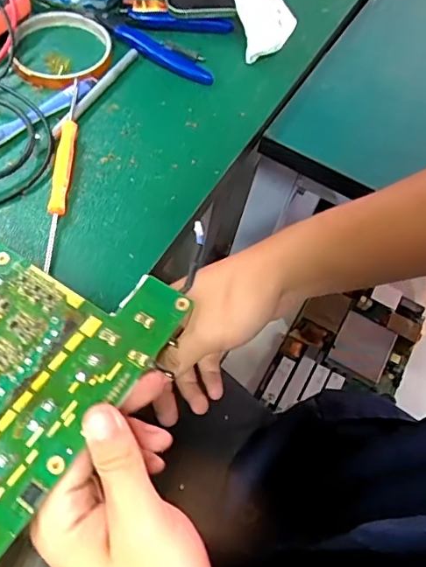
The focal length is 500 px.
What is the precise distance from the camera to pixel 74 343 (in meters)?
0.244

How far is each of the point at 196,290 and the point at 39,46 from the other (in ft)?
0.864

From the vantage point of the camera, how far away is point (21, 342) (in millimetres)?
243

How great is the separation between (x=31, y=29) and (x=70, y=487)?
0.382 meters

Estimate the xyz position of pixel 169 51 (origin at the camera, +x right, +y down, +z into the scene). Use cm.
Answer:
(-3.7, -19.1, 42.3)

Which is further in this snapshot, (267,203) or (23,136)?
(267,203)

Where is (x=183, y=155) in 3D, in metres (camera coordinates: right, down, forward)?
(-0.023, -0.095, 0.380)

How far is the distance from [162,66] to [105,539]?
36.1 centimetres

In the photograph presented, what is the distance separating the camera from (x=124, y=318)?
25.2cm

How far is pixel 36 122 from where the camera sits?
14.65 inches

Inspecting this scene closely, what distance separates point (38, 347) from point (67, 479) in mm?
65

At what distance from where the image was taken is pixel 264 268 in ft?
1.047

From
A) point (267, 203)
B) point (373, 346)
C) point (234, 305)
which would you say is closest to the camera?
point (234, 305)

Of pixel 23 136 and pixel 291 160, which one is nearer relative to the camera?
pixel 23 136

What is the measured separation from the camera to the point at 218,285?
0.322m

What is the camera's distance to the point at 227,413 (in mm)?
482

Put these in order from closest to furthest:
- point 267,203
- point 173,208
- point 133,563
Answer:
point 133,563, point 173,208, point 267,203

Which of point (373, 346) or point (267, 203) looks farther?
point (373, 346)

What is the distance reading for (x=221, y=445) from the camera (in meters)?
0.457

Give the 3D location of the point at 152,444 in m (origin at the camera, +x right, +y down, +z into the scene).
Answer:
(-0.031, 0.080, 0.246)

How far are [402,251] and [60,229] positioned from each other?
230 millimetres

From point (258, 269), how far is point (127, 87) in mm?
198

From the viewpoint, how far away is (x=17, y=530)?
0.202m
